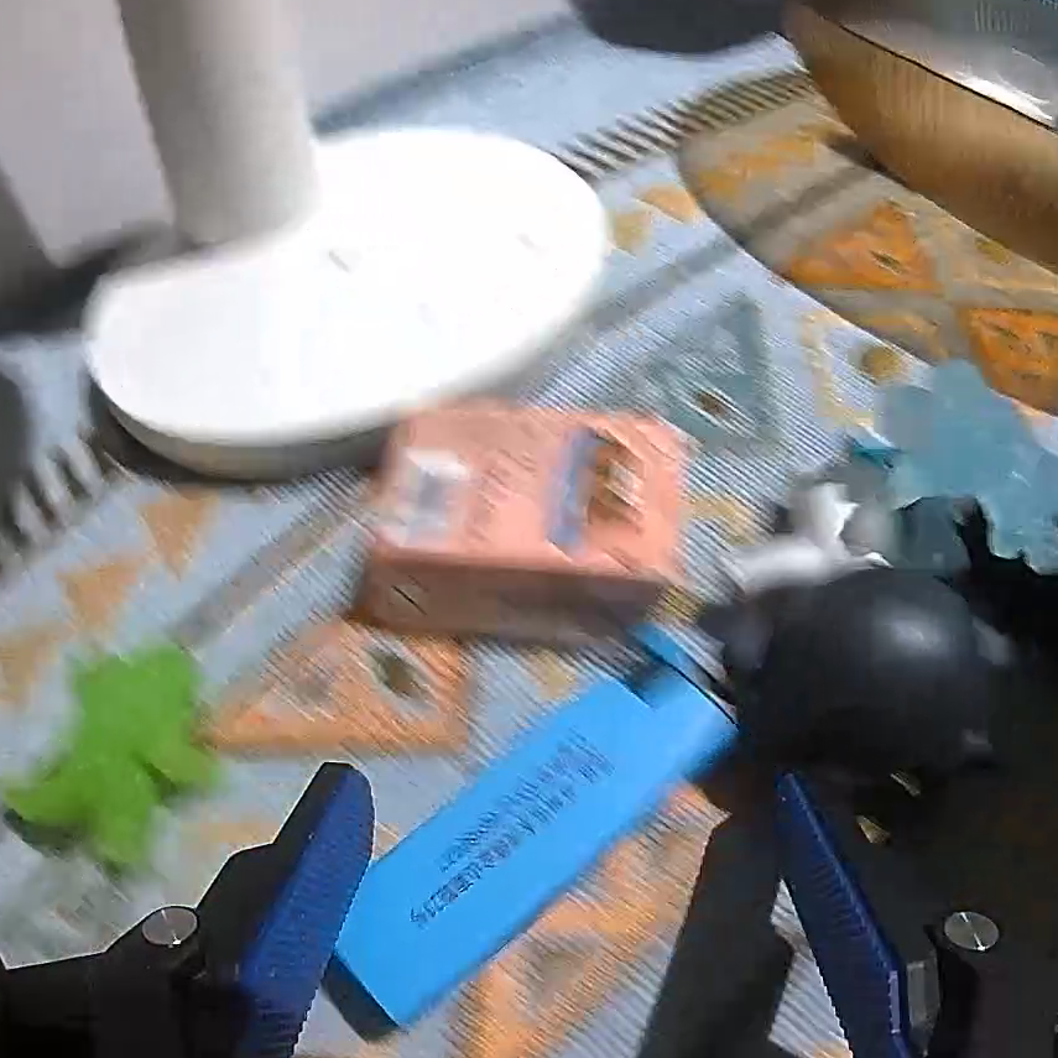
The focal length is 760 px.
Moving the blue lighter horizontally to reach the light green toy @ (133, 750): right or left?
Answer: Left
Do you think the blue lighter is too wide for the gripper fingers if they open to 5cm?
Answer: No
